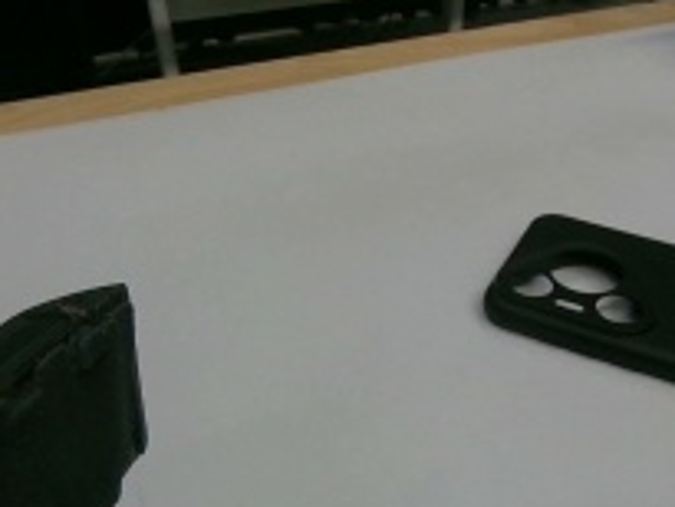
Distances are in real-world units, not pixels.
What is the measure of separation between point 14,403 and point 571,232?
0.888 feet

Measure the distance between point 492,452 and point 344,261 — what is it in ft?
0.383

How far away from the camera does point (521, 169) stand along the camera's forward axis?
372mm

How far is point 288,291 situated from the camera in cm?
29.7

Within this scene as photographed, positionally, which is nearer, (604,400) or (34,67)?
(604,400)

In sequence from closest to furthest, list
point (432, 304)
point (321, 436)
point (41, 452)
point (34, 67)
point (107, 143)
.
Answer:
point (41, 452), point (321, 436), point (432, 304), point (107, 143), point (34, 67)

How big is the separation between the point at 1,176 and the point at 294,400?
0.225m

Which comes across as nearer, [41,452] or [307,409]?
[41,452]

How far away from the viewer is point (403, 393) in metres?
0.248

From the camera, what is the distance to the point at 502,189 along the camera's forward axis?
356 millimetres

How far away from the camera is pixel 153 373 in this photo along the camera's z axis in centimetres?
26.3

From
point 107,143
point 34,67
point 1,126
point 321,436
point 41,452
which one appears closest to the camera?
point 41,452

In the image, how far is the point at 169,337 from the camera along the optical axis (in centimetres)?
27.9

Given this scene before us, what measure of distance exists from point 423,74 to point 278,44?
1810 mm

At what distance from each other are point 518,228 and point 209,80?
0.954 feet

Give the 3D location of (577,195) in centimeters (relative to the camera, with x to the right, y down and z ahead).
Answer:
(12.0, -2.9, 34.7)

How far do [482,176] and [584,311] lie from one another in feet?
0.410

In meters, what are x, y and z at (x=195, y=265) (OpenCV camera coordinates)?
(-0.059, 0.005, 0.316)

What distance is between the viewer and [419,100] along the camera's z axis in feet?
1.469

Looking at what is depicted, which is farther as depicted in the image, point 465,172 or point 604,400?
point 465,172

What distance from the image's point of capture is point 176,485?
0.223 m

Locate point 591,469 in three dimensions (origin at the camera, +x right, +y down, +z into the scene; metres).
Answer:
(0.080, 0.068, 0.216)

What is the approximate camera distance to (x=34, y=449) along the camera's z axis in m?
0.072
